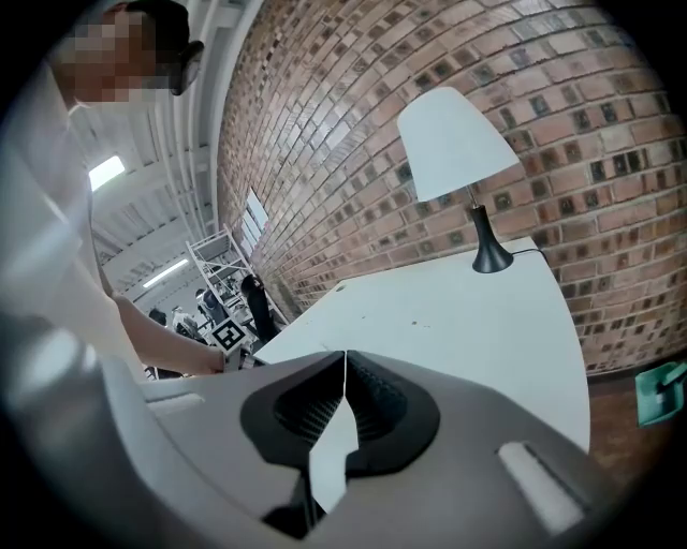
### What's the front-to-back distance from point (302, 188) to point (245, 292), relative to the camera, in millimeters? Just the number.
578

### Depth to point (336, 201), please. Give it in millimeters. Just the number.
635

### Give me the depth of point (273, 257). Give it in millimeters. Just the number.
1425

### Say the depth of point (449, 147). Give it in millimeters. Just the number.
187

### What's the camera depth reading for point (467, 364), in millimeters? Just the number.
161

